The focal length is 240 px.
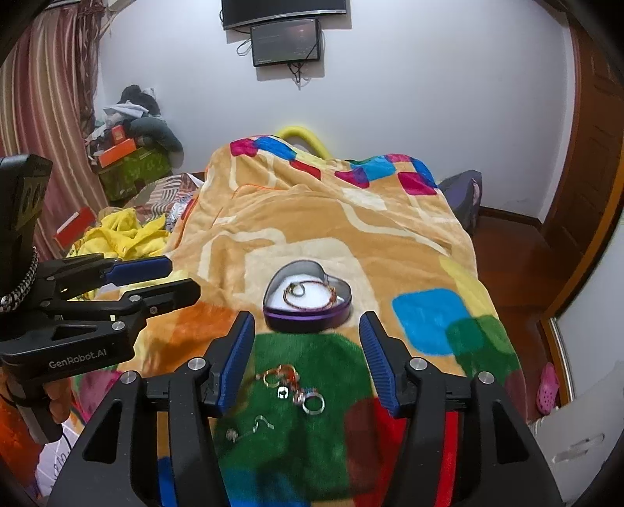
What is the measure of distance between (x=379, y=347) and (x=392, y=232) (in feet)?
1.111

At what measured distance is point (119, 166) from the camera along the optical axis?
119.2 cm

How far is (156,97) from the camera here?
1268mm

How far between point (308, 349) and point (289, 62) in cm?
146.4

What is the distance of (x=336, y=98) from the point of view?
1197mm

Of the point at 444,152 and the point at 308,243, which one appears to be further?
the point at 444,152

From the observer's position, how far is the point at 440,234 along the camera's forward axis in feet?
1.677

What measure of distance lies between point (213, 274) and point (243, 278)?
0.153 ft

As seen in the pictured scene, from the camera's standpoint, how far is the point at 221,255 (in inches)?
14.41

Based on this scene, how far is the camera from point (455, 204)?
118.9cm

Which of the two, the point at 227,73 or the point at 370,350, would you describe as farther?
the point at 227,73

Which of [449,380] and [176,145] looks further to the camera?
[176,145]

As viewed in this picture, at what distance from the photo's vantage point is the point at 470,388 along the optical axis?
2.41 inches

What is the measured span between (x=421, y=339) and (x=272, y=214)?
1.030ft

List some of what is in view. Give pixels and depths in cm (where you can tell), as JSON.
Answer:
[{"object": "small earring", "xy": [232, 435], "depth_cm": 16.6}, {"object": "red cord bracelet", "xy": [312, 293]}, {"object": "purple heart-shaped tin", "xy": [308, 315], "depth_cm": 24.7}, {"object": "wall screen", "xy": [285, 41]}]

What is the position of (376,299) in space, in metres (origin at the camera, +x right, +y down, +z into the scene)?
(0.091, 0.053, 0.292)

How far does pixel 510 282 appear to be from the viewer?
1001mm

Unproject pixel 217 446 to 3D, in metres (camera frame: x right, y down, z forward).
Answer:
(-0.076, 0.167, 0.155)
